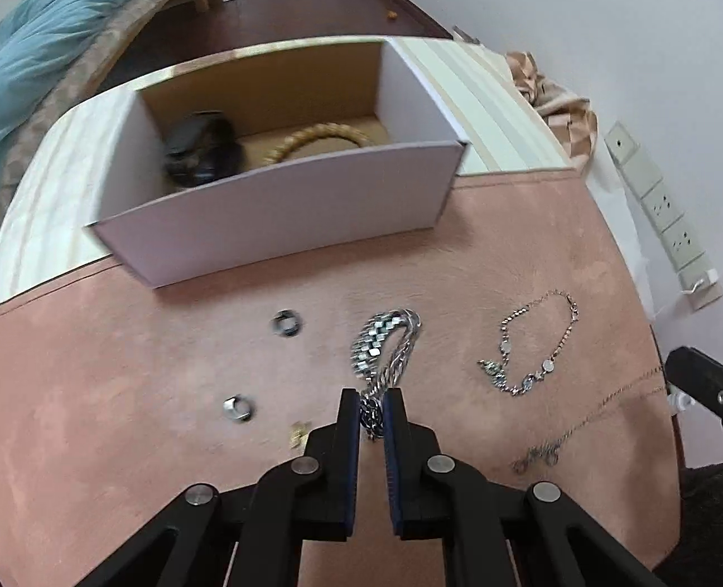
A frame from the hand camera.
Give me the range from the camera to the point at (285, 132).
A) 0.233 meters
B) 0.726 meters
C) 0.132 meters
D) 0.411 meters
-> A)
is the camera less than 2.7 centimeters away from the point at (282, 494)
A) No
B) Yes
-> A)
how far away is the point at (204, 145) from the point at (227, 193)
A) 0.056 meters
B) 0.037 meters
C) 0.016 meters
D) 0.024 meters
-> A)
